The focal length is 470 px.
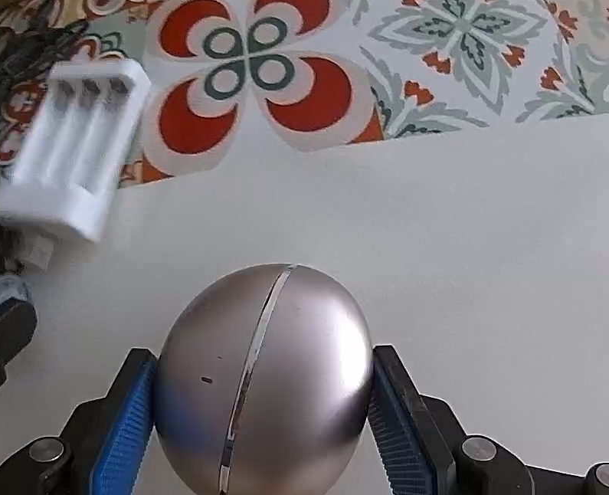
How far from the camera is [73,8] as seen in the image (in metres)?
0.207

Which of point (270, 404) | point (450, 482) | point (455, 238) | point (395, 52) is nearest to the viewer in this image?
point (450, 482)

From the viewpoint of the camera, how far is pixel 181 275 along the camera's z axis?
0.526ft

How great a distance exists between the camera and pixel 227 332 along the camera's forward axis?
101mm

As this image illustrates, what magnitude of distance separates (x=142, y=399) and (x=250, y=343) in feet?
0.094

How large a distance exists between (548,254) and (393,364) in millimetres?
79

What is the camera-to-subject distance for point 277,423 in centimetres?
9.5

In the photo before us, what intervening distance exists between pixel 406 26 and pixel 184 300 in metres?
0.139

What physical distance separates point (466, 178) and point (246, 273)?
0.090 metres

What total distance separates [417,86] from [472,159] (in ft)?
0.117

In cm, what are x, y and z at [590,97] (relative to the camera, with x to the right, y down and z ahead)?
(11.8, -5.9, 16.0)

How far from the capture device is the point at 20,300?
0.131 metres

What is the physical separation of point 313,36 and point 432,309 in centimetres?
11.7

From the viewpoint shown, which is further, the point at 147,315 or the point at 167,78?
the point at 167,78

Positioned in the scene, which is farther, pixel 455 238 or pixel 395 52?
pixel 395 52

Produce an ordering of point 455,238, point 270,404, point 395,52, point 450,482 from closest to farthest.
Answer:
point 450,482, point 270,404, point 455,238, point 395,52

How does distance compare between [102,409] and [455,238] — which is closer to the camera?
[102,409]

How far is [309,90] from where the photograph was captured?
6.84 inches

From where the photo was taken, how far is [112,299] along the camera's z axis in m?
0.161

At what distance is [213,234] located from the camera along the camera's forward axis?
163 millimetres

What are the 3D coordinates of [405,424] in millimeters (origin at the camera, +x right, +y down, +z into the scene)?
(20, 34, 86)

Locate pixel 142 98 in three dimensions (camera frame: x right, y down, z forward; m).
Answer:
(-0.064, -0.060, 0.176)

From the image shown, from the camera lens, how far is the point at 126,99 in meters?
0.170
